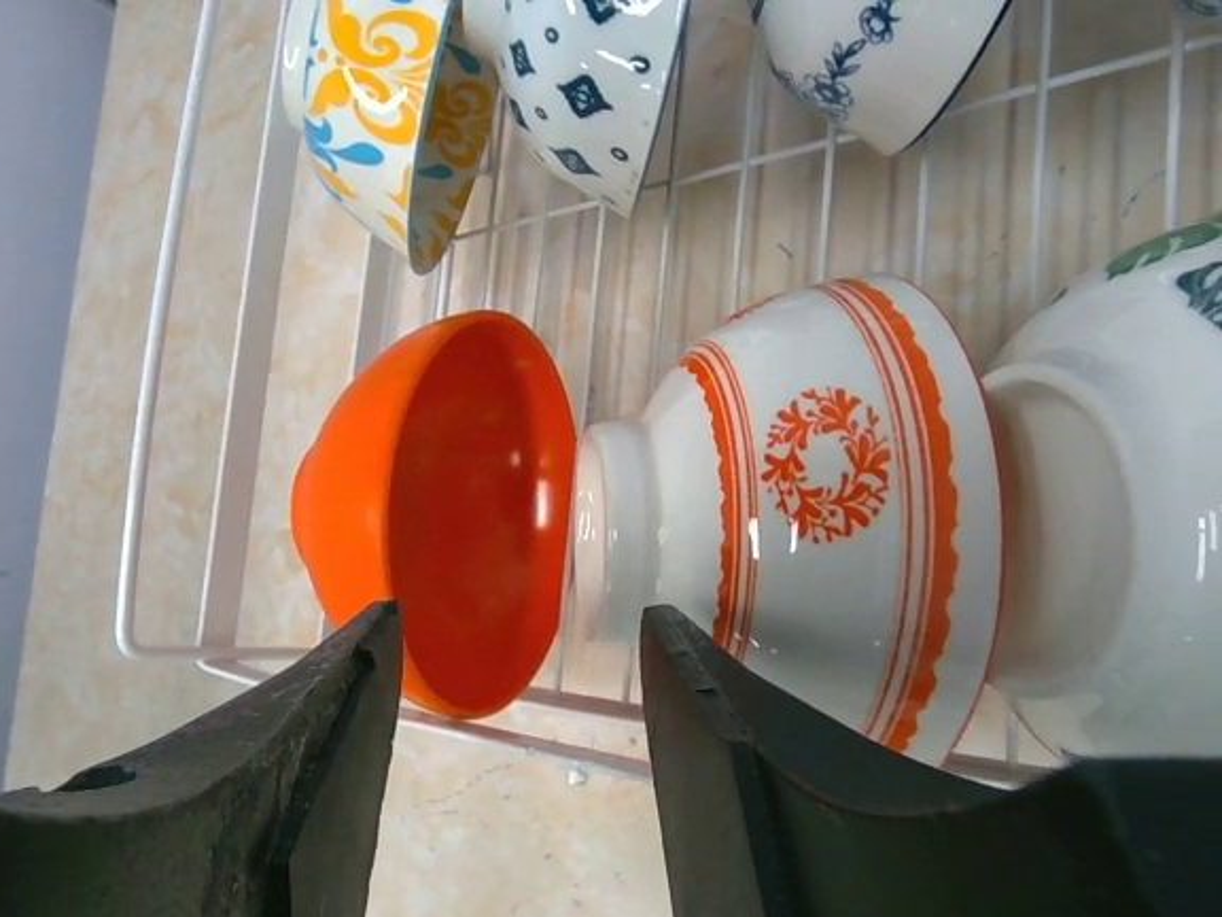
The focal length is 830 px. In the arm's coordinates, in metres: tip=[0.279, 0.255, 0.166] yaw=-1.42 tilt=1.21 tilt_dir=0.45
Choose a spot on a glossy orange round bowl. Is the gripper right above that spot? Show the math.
Glossy orange round bowl: at (431, 487)
Spot straight below the gripper: (616, 641)
Error right in the picture ≈ -0.076 m
Error up in the picture ≈ 0.050 m
Picture right, in the arm's axes = (cos(yaw), sin(yaw)) = (cos(-1.42), sin(-1.42)) = (0.150, -0.989)
Picture up, in the arm's axes = (-sin(yaw), cos(yaw)) = (0.989, 0.150)
Move = error right × picture right + error up × picture up = -0.076 × (0.150, -0.989) + 0.050 × (0.989, 0.150) = (0.038, 0.083) m
Goal = tip + move = (0.279, 0.255) + (0.038, 0.083) = (0.317, 0.338) m
Distance to move = √(0.038² + 0.083²) = 0.091 m
Lined up (within 0.02 m)? 0.091 ≥ 0.02, so no
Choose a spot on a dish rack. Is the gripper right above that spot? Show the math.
Dish rack: at (1074, 149)
Spot straight below the gripper: (616, 641)
Error right in the picture ≈ 0.090 m
Error up in the picture ≈ 0.145 m
Picture right, in the arm's axes = (cos(yaw), sin(yaw)) = (cos(-1.42), sin(-1.42)) = (0.150, -0.989)
Picture up, in the arm's axes = (-sin(yaw), cos(yaw)) = (0.989, 0.150)
Move = error right × picture right + error up × picture up = 0.090 × (0.150, -0.989) + 0.145 × (0.989, 0.150) = (0.157, -0.067) m
Goal = tip + move = (0.279, 0.255) + (0.157, -0.067) = (0.436, 0.188) m
Distance to move = √(0.157² + (-0.067)²) = 0.171 m
Lined up (within 0.02 m)? 0.171 ≥ 0.02, so no
